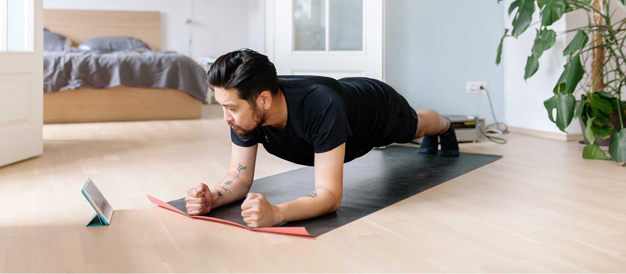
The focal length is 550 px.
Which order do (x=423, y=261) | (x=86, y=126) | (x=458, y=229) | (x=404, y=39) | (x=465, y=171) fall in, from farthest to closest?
(x=86, y=126), (x=404, y=39), (x=465, y=171), (x=458, y=229), (x=423, y=261)

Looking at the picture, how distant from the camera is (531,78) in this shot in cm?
405

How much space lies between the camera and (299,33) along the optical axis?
4062 millimetres

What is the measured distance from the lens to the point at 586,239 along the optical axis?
163 cm

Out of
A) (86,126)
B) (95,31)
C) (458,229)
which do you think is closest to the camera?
(458,229)

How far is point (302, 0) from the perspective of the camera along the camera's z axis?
399 centimetres

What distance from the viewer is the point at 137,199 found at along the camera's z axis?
213 centimetres

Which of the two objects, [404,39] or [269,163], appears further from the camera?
[404,39]

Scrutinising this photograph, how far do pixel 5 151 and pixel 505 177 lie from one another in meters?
2.49

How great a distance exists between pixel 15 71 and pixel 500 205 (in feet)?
8.21

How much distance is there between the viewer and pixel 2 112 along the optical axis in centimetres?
285

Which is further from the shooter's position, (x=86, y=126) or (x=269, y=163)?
(x=86, y=126)

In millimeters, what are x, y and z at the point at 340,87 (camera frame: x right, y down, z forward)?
(100, -178, 1967)

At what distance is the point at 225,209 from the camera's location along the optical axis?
193cm

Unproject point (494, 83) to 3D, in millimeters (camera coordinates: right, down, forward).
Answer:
(1422, -418, 4320)

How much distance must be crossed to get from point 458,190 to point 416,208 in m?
0.38

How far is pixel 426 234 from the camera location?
1.68 m

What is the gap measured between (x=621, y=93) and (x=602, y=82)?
0.55 metres

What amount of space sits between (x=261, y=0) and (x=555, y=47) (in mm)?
4105

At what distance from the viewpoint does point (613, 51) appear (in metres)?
3.10

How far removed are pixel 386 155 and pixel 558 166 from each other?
92cm

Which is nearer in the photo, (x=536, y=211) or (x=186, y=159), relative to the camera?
(x=536, y=211)

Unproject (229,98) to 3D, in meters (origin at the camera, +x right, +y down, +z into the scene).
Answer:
(-0.25, -0.11, 1.64)
